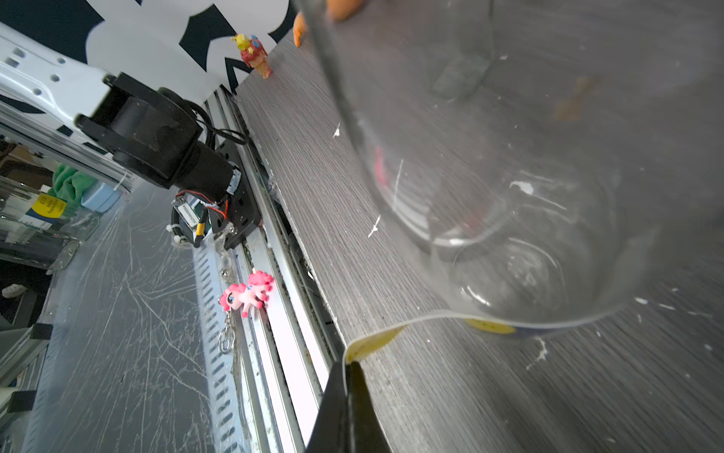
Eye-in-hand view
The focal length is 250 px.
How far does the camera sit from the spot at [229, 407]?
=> 9.1 inches or so.
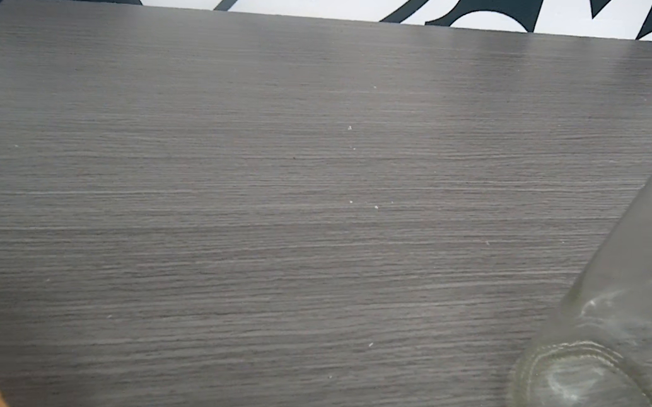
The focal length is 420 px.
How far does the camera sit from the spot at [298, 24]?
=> 16.6 inches or so.
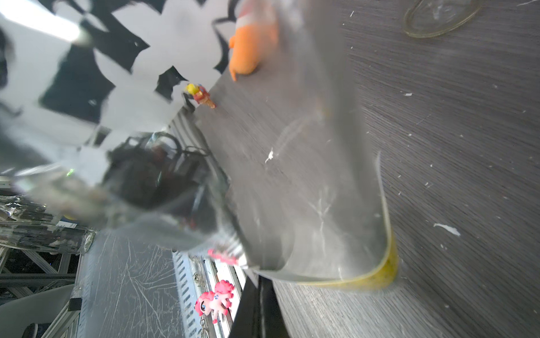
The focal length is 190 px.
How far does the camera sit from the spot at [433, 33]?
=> 8.9 inches or so.
